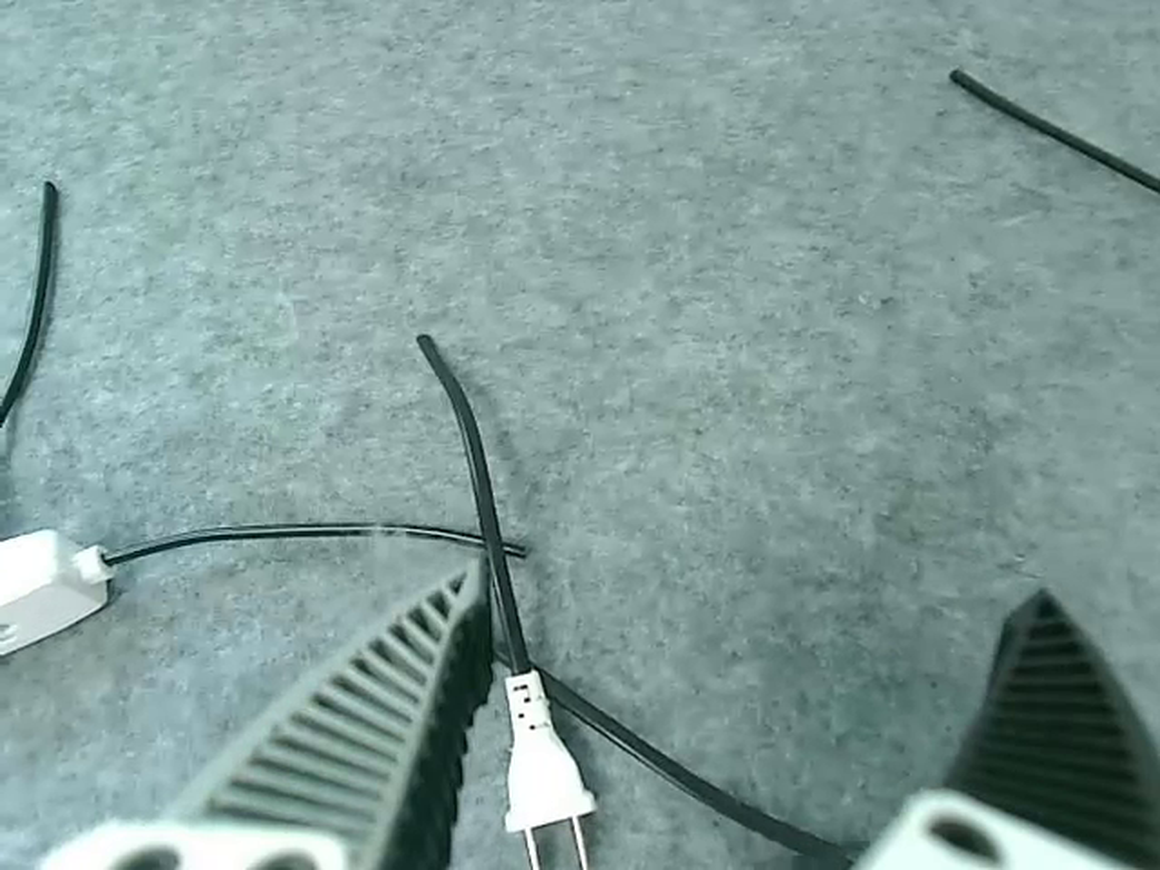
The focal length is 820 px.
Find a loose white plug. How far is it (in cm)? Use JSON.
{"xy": [546, 774], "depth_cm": 21.5}
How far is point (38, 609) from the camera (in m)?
0.235
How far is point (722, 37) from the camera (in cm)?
32.6
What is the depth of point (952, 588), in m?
0.238
